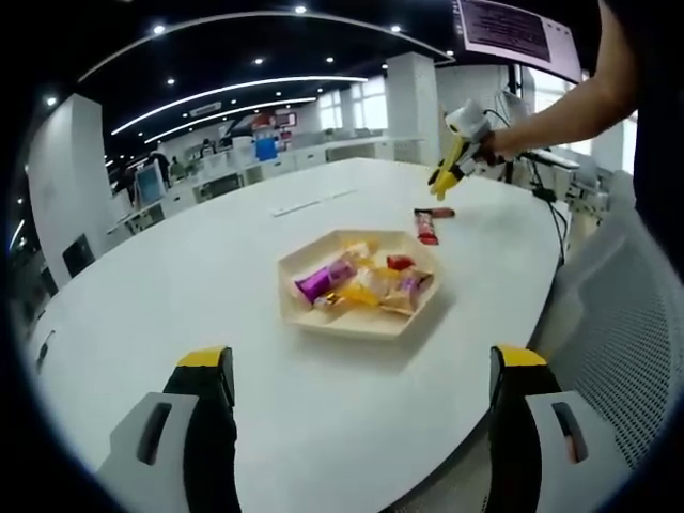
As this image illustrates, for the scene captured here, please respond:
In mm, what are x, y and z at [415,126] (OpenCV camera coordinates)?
(1099, -2406, 3652)

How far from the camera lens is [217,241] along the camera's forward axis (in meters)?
0.475

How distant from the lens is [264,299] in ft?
0.939

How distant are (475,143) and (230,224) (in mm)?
634

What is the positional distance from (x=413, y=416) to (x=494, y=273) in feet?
0.776

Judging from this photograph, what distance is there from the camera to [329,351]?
212 mm

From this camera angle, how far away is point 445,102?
12.588ft

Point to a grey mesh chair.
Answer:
(625, 331)

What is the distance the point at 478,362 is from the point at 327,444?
15.4 cm

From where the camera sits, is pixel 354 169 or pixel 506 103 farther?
pixel 354 169

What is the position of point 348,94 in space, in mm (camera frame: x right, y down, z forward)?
(-213, -4431, 5105)

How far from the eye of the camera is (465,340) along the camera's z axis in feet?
0.666

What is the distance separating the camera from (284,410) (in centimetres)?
15.5

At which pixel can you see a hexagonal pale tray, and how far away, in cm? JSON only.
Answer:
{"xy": [302, 310], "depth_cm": 25.4}

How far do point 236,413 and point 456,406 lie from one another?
0.195 meters

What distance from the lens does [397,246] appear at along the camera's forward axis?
348mm

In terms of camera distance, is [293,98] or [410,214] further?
[293,98]

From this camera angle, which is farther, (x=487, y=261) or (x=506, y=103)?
(x=506, y=103)

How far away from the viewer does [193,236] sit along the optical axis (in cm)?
52.7
